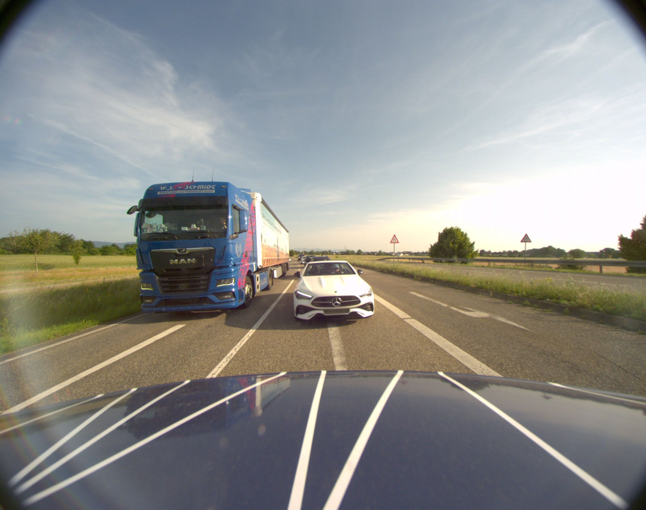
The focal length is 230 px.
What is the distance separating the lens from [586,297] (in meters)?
5.60

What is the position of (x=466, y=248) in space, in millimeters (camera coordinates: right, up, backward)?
(19949, 1315, -31829)

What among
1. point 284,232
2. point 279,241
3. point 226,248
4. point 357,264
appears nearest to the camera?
point 226,248

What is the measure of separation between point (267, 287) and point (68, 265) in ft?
150

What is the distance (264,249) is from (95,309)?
6.19 metres

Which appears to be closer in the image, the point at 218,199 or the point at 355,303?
the point at 355,303

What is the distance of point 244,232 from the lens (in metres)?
6.08

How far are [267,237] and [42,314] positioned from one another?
740 cm

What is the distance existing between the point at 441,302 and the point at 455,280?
10.5 feet

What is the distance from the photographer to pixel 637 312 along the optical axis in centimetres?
455

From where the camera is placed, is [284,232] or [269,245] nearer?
[269,245]

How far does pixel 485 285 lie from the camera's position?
29.3ft

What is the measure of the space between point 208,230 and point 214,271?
8.54 ft

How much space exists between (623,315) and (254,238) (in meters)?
9.56

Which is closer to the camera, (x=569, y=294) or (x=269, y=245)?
(x=569, y=294)

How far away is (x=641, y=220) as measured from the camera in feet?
59.5

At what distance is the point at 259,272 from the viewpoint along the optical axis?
8604 mm

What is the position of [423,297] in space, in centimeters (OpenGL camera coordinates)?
(361, -146, -830)

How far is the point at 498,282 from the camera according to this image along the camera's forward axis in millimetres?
8148

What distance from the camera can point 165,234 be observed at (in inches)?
243

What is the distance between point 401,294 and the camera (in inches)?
358

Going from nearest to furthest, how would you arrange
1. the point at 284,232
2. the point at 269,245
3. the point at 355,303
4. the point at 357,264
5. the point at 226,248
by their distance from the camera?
the point at 355,303 → the point at 226,248 → the point at 269,245 → the point at 284,232 → the point at 357,264

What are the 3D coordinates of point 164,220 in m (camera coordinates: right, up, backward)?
(-4.70, 1.08, -6.66)
